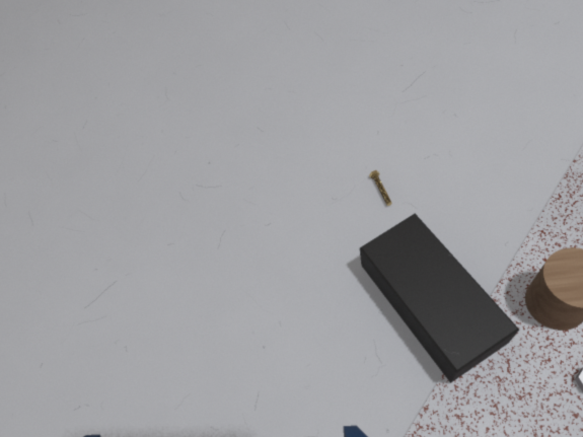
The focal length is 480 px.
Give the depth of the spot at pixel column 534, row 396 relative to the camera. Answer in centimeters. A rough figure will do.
19
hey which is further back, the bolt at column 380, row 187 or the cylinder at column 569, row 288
bolt
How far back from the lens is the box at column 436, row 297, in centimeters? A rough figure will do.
19
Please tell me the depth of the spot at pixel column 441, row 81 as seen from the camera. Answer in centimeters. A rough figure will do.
27
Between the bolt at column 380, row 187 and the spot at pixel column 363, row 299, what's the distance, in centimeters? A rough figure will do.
6
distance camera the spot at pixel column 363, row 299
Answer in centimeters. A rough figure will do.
22
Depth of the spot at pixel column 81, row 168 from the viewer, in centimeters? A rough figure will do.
29
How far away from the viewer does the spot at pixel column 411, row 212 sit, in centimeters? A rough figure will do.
24
